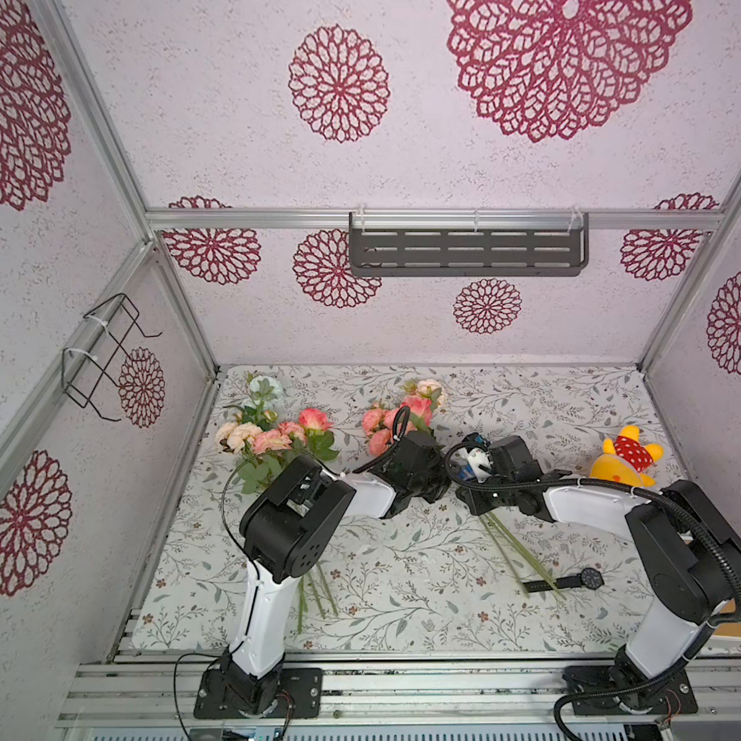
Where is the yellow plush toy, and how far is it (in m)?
(625, 459), 0.971 m
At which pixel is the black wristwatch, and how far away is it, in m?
(591, 578), 0.872 m
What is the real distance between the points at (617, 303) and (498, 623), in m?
0.803
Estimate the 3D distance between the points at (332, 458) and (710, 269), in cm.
94.9
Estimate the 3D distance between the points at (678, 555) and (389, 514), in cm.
41.8
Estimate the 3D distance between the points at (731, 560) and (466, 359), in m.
0.859
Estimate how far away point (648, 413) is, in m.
1.141
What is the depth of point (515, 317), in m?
1.176
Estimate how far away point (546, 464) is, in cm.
104.9
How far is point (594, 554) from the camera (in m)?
0.912
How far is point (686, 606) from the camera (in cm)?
49.0
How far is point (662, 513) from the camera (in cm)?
50.3
